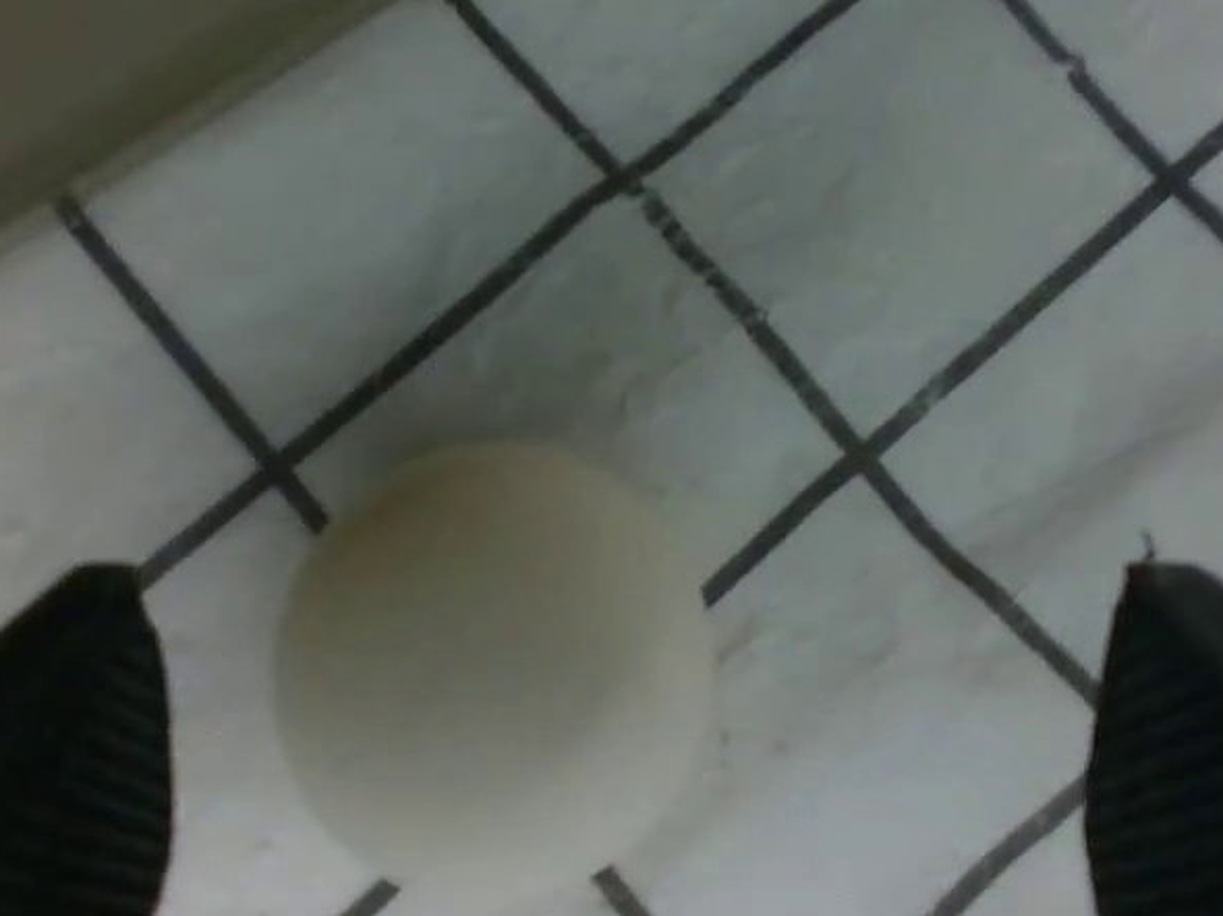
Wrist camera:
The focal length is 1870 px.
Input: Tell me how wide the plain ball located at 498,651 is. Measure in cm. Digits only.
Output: 4.2
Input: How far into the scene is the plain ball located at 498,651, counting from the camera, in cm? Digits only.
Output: 16.0
